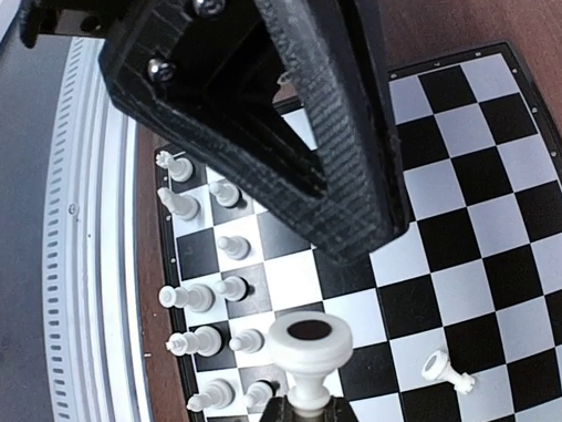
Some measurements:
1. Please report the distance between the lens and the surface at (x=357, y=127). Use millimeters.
It's roughly 67 mm from the lens.
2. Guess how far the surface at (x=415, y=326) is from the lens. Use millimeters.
That's 195 mm.
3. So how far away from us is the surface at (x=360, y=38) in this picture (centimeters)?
7.9 cm, roughly.
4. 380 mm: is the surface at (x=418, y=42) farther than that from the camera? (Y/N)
N
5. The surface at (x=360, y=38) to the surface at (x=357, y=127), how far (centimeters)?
Around 2.7 cm, point to point.
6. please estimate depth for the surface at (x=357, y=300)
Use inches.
Around 8.2 in.
